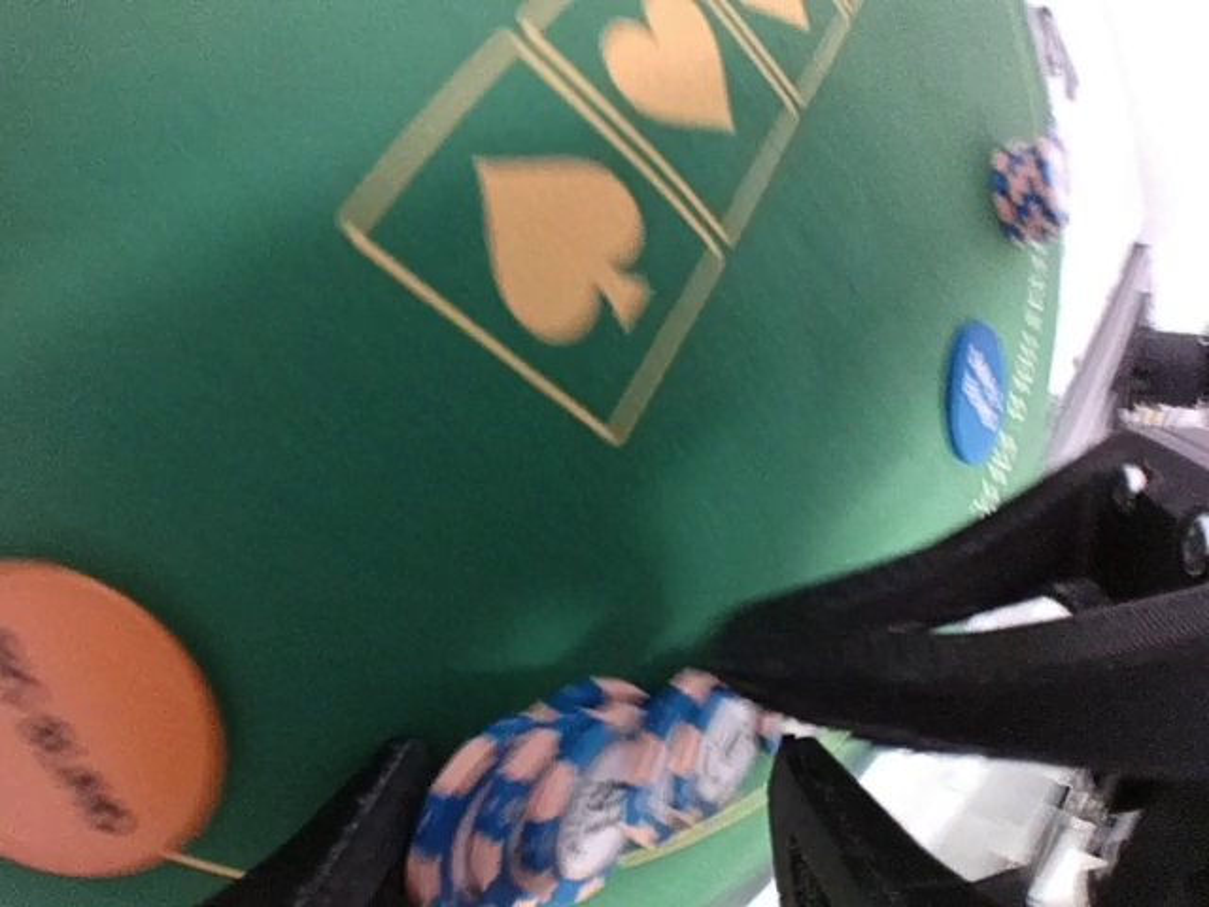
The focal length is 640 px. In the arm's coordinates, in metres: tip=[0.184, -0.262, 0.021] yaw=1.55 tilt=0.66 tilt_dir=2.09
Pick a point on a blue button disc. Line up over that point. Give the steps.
Blue button disc: at (975, 367)
Spot straight below the gripper: (594, 765)
Error right in the picture ≈ 0.160 m
Error up in the picture ≈ 0.064 m
Picture right, in the arm's axes = (cos(yaw), sin(yaw)) = (cos(1.55), sin(1.55)) = (0.021, 1.000)
Picture up, in the arm's axes = (-sin(yaw), cos(yaw)) = (-1.000, 0.021)
Move = error right · picture right + error up · picture up = 0.160 · (0.021, 1.000) + 0.064 · (-1.000, 0.021) = (-0.061, 0.161) m
Target = tip + move = (0.184, -0.262) + (-0.061, 0.161) = (0.123, -0.101) m
Length of the move = √((-0.061)² + 0.161²) = 0.172 m
Already lined up (within 0.02 m)? 0.172 ≥ 0.02, so no
